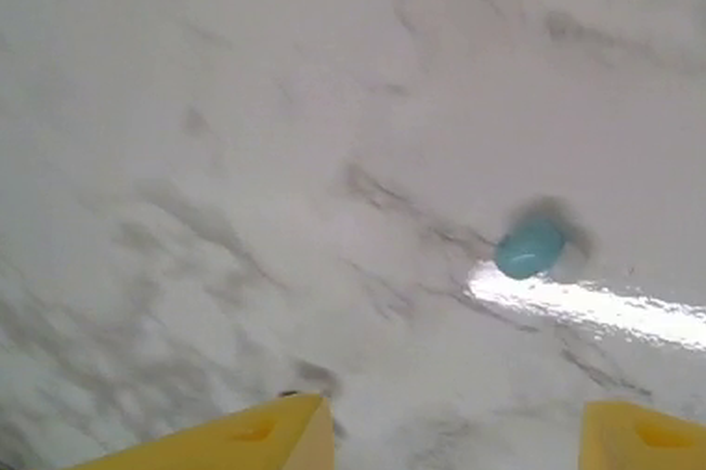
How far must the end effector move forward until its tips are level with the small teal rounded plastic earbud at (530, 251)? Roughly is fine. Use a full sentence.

In the pointing direction, the distance still to close between the jaws and the small teal rounded plastic earbud at (530, 251) is 4 inches.

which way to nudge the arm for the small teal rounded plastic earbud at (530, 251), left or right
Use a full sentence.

Relative to the end effector, the small teal rounded plastic earbud at (530, 251) falls on the right.

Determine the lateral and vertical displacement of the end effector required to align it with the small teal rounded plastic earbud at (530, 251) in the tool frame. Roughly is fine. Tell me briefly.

It's 1 inch right and 2 inches down.

